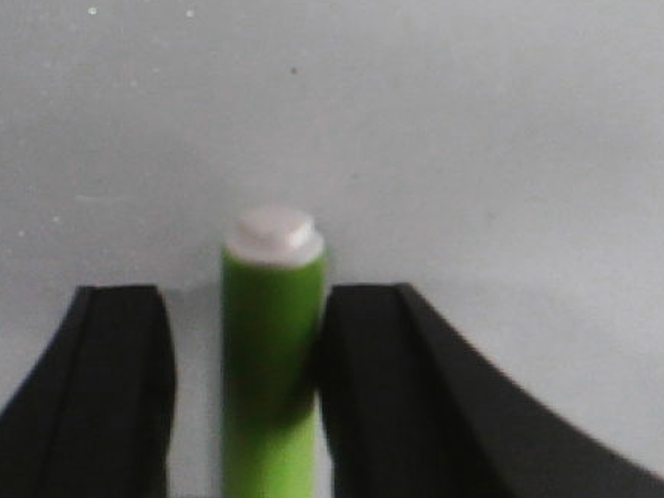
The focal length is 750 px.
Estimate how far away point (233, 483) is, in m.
0.13
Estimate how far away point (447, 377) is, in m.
0.08
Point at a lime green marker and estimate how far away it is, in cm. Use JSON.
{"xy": [272, 383], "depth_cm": 11.6}
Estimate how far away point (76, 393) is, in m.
0.09
